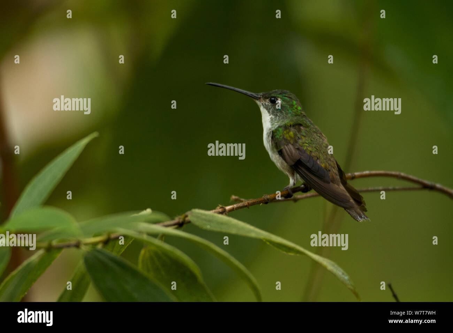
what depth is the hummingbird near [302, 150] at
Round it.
approximately 0.27 m
